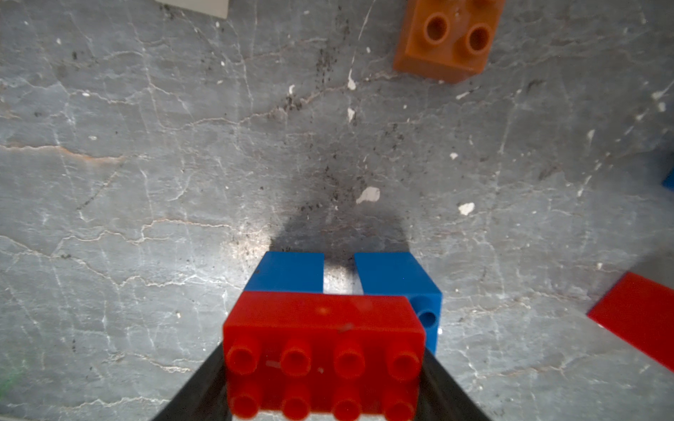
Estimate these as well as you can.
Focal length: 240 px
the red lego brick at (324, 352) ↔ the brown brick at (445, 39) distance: 0.113 metres.
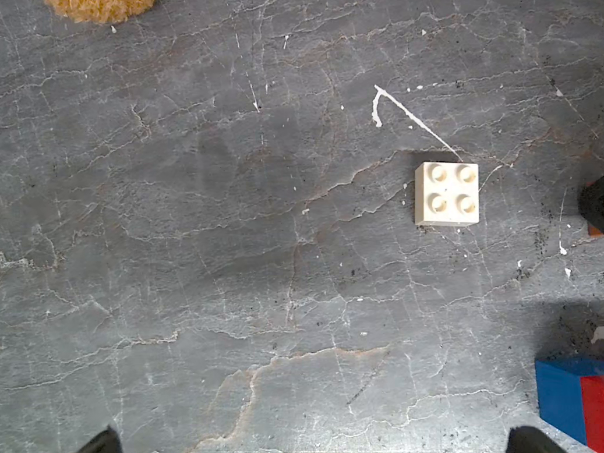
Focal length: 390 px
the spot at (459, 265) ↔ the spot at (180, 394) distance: 0.177 metres.
